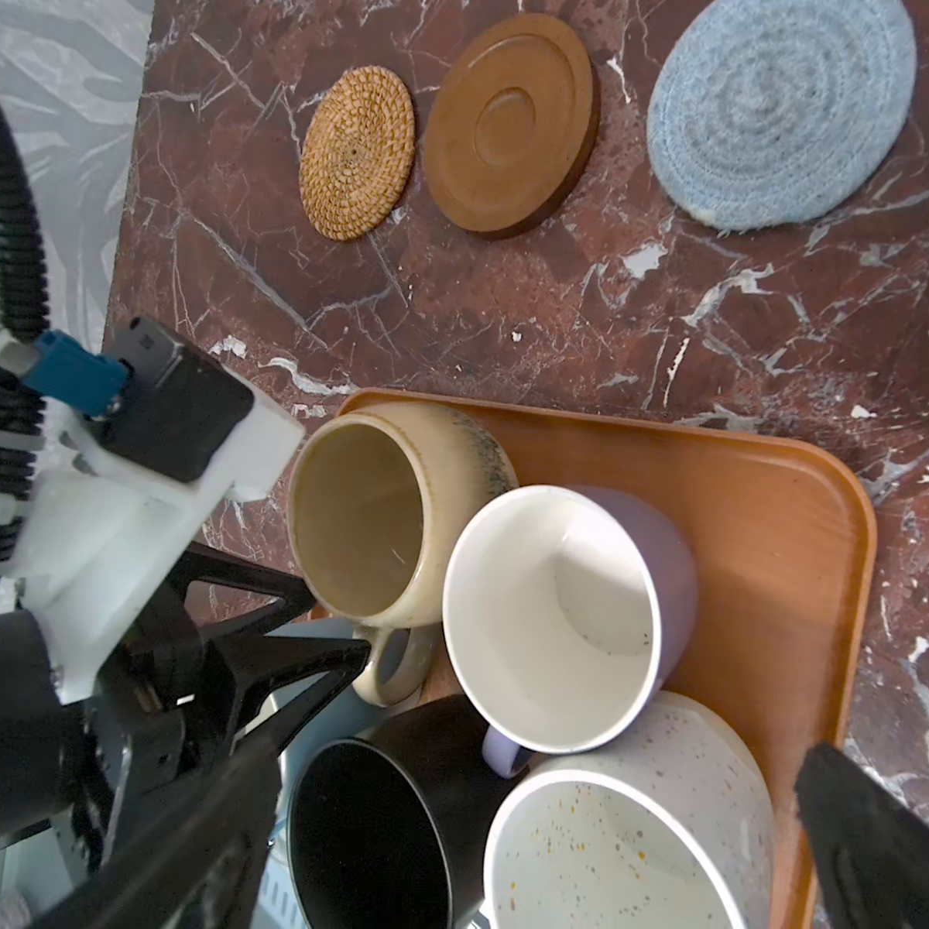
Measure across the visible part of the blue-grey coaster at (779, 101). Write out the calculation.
Real size ≈ 10.6 cm
Opposite edges: (648, 115), (906, 115)
Size in pixels = 906 - 648 = 258 px
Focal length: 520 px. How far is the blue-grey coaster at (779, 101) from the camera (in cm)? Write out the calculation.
Distance = focal length * real size / size in pixels = 520 * 10.6 / 258 = 21.4 cm
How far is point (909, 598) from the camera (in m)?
0.207
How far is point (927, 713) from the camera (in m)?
0.203
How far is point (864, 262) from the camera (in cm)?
21.6
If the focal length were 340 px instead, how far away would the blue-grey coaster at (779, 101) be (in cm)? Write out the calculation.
Distance = focal length * real size / size in pixels = 340 * 10.6 / 258 = 14.0 cm
